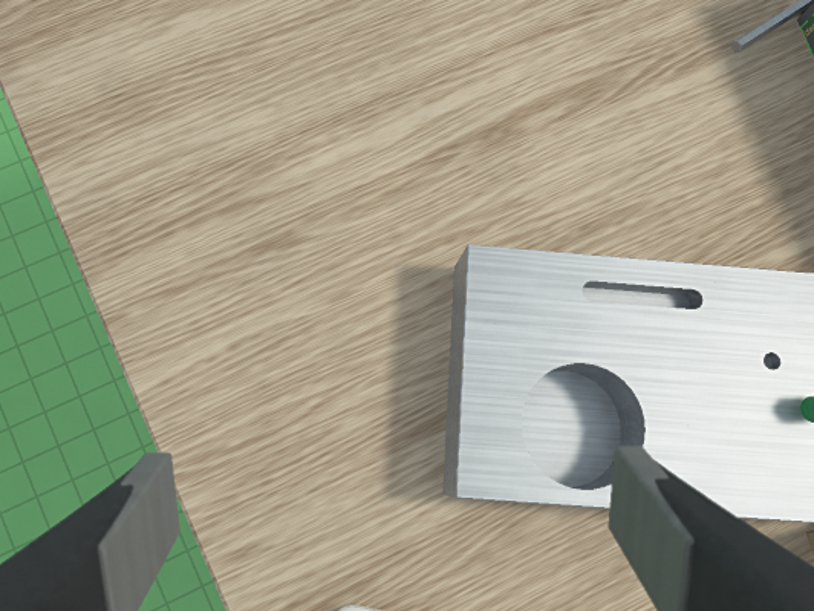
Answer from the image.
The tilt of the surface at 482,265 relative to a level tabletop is 0°.
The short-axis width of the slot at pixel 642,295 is 9 mm.
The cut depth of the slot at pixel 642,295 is 11 mm.
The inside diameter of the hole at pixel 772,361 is 8 mm.
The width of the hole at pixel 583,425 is 53 mm.
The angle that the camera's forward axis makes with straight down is 14°.
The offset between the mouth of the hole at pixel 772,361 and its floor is 6 mm.
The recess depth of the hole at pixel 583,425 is 26 mm.
